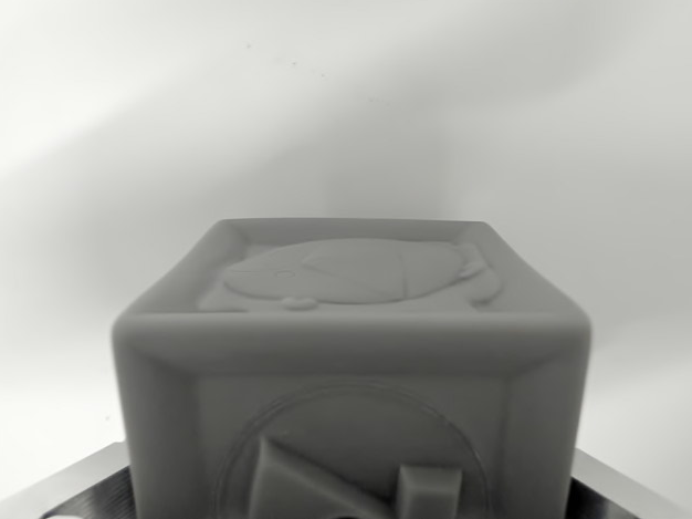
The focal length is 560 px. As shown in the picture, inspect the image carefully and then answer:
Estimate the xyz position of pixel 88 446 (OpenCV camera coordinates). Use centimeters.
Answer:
(-6.4, 4.7, 14.2)

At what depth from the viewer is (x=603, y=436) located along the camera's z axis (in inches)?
5.38

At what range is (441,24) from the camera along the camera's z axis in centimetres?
11.1

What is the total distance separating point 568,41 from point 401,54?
0.03 meters

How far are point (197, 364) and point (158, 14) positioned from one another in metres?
0.08

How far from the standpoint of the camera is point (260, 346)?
0.223ft

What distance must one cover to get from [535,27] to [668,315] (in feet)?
0.23

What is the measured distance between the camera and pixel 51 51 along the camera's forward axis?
11.5 cm

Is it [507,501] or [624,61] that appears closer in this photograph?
[507,501]

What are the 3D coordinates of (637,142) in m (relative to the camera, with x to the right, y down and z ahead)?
(0.061, -0.024, 0.116)

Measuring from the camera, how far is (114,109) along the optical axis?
11.8cm

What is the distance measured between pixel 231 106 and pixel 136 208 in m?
0.03

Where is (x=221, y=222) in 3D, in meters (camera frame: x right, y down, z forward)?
(-0.026, -0.008, 0.119)

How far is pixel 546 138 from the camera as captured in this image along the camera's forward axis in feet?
0.38

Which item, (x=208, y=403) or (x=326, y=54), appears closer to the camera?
(x=208, y=403)

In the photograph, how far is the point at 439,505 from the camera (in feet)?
0.23

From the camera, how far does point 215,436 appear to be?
72mm

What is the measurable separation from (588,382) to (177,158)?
10.7 centimetres

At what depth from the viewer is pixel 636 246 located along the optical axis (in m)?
0.12

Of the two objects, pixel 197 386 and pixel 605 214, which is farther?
pixel 605 214
